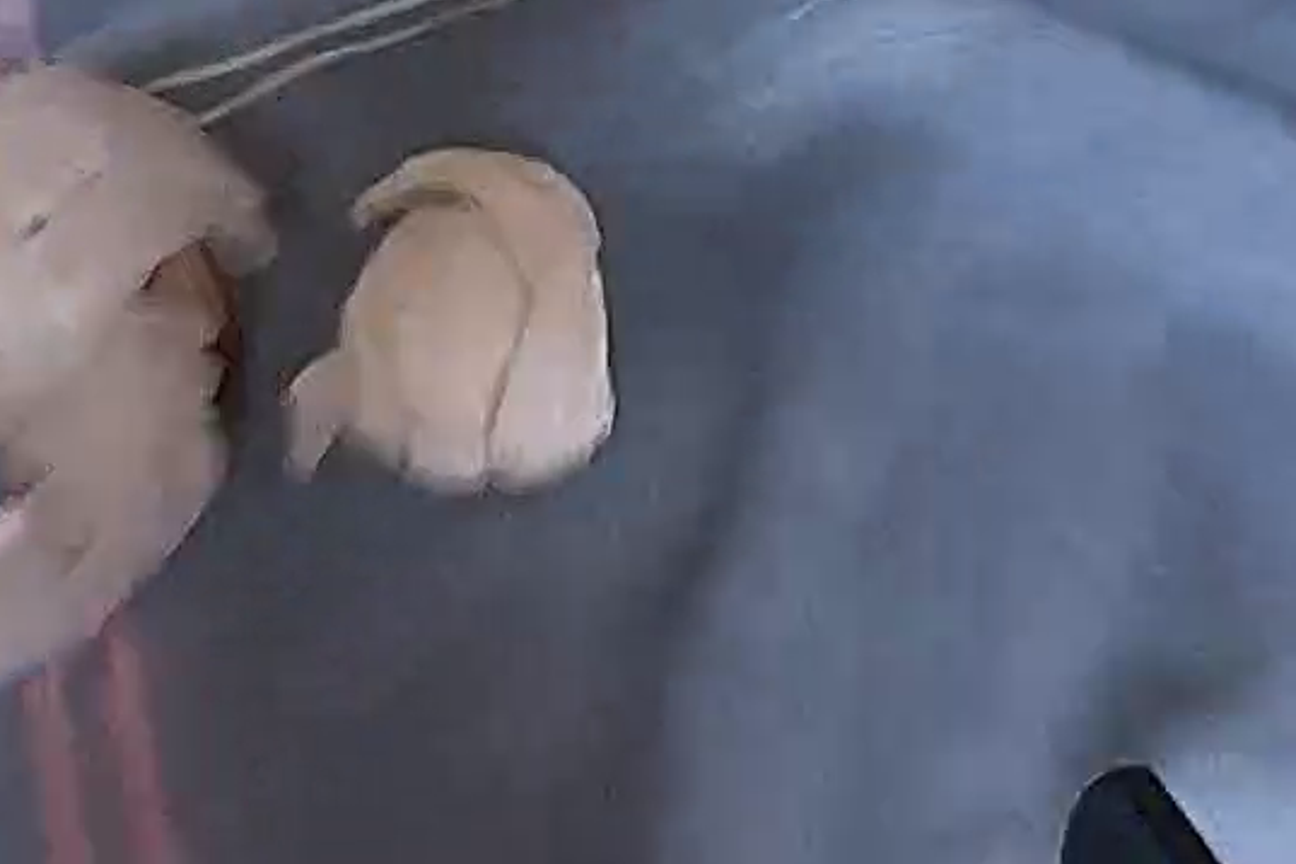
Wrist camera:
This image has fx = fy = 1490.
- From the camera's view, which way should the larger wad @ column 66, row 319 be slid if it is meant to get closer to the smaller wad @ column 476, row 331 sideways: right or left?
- Right.
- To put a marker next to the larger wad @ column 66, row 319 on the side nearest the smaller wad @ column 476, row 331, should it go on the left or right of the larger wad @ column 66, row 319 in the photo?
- Right.
